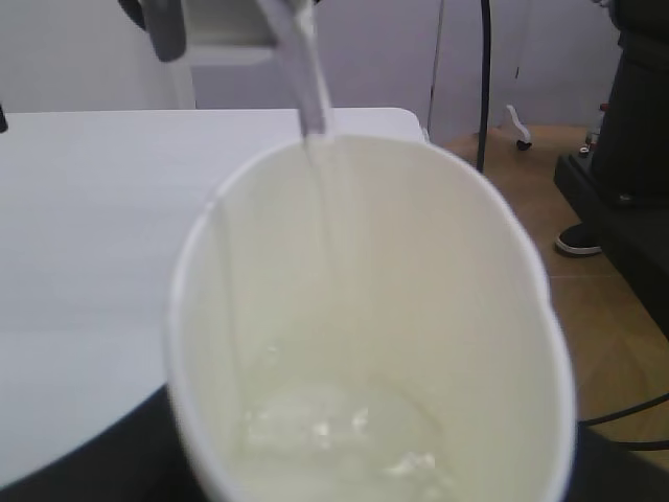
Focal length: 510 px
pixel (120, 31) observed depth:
118.1cm
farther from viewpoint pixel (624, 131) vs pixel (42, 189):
Pixel (42, 189)
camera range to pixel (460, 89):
173.1cm
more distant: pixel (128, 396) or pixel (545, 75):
Pixel (545, 75)
